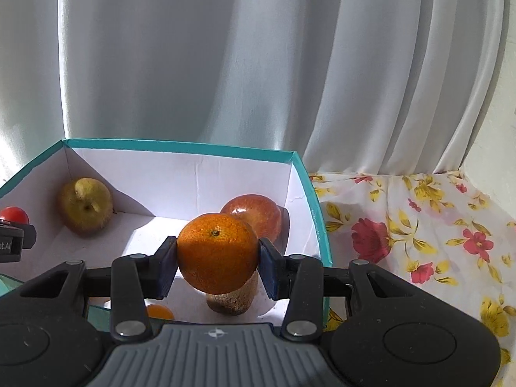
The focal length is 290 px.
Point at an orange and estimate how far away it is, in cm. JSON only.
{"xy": [217, 246], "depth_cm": 12.0}
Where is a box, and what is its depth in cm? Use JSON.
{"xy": [161, 184], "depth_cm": 33.7}
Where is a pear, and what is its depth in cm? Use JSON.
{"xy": [83, 202], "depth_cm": 30.6}
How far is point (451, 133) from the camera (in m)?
0.417
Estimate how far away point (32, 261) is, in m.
0.274
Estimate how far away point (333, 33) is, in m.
0.320
